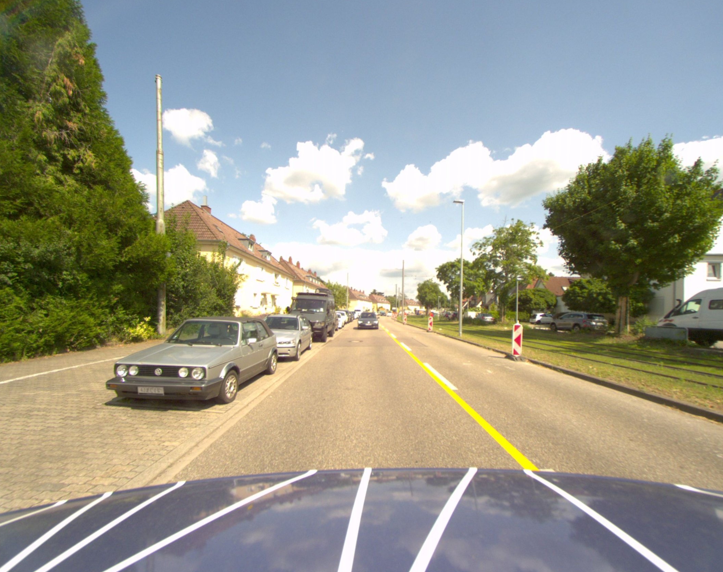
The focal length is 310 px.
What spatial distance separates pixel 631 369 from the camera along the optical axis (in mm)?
8812

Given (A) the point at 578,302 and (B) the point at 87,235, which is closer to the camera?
(B) the point at 87,235

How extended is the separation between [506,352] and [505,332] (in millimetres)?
14193

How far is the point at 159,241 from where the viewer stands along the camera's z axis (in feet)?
38.0

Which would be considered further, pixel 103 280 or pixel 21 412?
pixel 103 280

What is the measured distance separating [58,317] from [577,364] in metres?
15.2

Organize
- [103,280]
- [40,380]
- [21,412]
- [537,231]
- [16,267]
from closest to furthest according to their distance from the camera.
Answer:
[21,412] < [40,380] < [16,267] < [103,280] < [537,231]

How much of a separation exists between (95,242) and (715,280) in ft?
132

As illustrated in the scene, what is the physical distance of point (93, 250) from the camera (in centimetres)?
920

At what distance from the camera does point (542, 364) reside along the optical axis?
9245 millimetres

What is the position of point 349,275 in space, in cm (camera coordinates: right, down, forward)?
(-288, -219, 7689)

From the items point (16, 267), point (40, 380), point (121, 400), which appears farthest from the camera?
point (16, 267)

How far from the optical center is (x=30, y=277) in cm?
795

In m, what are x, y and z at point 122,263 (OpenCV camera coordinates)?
(-7.67, -0.68, 10.25)

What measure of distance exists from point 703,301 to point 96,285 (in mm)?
23767

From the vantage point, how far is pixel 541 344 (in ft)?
51.1

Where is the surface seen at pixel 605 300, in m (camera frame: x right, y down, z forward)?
(22.70, 1.40, 28.44)

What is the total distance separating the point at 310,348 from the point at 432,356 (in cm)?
479

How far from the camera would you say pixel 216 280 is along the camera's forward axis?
18705 mm

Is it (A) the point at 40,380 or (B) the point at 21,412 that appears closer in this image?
(B) the point at 21,412

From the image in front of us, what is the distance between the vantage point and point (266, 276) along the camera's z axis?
114ft

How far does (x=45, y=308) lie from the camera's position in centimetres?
840

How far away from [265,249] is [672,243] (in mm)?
42003
